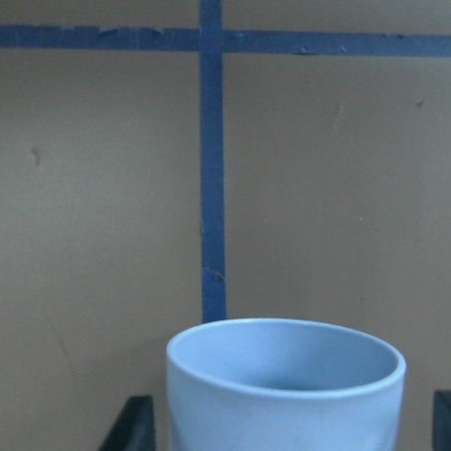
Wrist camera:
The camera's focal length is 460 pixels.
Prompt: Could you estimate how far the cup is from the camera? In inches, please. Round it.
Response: 5

